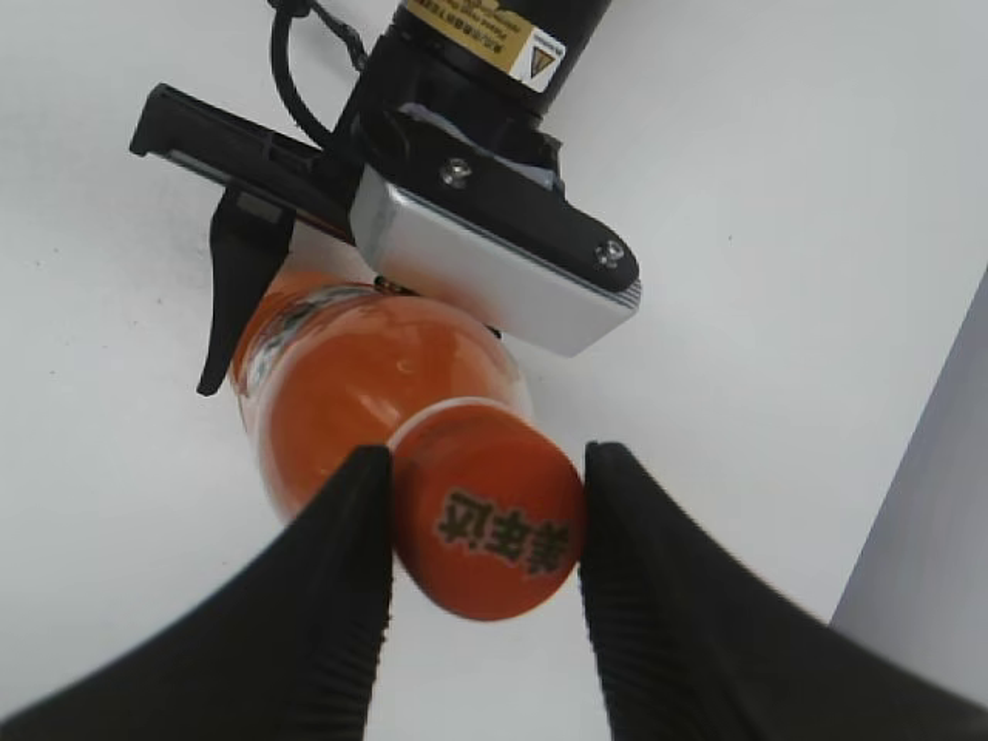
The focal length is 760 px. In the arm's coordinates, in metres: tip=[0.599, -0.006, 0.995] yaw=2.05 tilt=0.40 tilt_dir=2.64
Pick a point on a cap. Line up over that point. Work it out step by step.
Cap: at (487, 527)
Going straight down, the gripper lands at: (490, 501)
Error right in the picture ≈ -0.005 m
Error up in the picture ≈ 0.003 m
Picture right, in the arm's axes = (cos(yaw), sin(yaw)) = (cos(2.05), sin(2.05)) = (-0.461, 0.887)
Picture up, in the arm's axes = (-sin(yaw), cos(yaw)) = (-0.887, -0.461)
Move = error right × picture right + error up × picture up = -0.005 × (-0.461, 0.887) + 0.003 × (-0.887, -0.461) = (0.000, -0.006) m
Target = tip + move = (0.599, -0.006) + (0.000, -0.006) = (0.599, -0.012) m
Length of the move = √(0.000² + (-0.006)²) = 0.006 m
Lined up before the move (within 0.02 m)? 0.006 < 0.02, so yes
